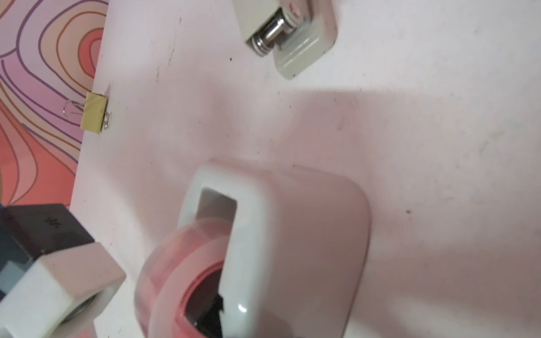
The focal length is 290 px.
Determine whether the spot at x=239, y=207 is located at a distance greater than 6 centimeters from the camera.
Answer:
Yes
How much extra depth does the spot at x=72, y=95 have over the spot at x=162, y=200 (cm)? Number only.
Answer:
31.6
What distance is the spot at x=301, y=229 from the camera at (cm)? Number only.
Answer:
8.4
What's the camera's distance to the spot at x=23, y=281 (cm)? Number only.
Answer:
10.3
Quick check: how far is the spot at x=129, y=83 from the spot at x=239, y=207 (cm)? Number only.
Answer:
33.9
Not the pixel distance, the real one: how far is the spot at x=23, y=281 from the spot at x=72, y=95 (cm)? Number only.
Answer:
56.5
